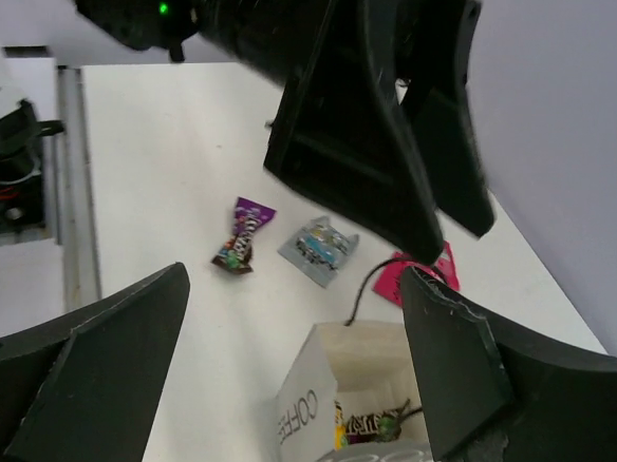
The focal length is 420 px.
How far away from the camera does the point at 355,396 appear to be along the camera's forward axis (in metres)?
0.511

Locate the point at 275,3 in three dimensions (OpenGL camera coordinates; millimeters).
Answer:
(-16, 112, -203)

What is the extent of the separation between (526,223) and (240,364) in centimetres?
57.5

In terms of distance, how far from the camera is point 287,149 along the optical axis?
0.181m

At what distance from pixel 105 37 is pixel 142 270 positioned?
52.1 centimetres

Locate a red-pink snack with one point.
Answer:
[441, 268]

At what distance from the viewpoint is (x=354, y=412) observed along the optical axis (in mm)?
500

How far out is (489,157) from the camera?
81.1 centimetres

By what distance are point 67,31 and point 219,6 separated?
724 mm

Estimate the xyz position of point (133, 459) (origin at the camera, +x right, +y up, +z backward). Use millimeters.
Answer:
(-45, -59, -107)

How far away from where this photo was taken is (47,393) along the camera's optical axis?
0.235 feet

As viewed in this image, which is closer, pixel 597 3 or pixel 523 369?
pixel 523 369

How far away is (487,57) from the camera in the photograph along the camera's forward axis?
774 mm

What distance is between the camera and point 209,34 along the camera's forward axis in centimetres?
24.2

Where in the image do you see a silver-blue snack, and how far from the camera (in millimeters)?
(320, 246), 640 millimeters

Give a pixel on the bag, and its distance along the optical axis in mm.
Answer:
[314, 414], 338 mm

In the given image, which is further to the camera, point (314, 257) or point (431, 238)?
point (314, 257)

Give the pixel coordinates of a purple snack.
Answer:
[243, 235]

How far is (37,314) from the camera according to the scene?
0.500 m

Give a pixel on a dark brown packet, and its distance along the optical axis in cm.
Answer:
(373, 424), 47.9 cm

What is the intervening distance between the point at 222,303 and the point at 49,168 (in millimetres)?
351

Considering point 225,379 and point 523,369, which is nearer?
point 523,369
